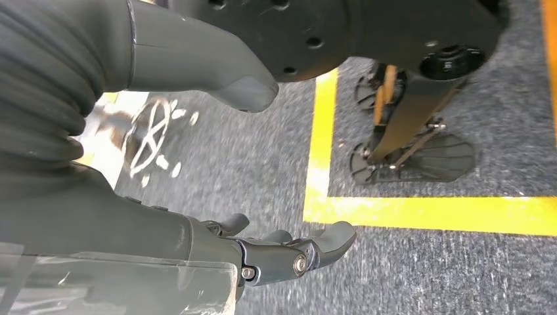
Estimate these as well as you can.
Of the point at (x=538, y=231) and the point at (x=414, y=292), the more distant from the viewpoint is the point at (x=414, y=292).
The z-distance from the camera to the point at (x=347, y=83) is 87.3 cm.
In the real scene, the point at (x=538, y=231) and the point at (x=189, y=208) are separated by 102.7 cm, point to point.
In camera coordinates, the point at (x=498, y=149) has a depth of 59.6 cm.
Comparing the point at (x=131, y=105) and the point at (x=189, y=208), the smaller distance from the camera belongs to the point at (x=189, y=208).
